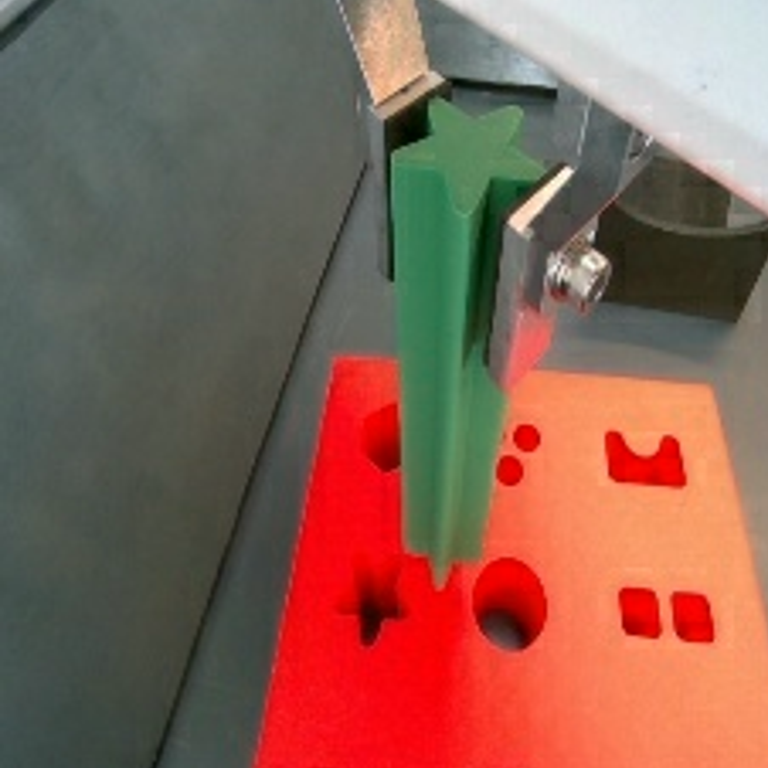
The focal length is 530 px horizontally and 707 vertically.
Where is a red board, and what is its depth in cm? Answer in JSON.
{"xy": [643, 691], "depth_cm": 23.6}
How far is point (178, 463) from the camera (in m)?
0.308
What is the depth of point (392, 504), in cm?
28.0
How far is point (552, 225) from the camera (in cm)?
10.1
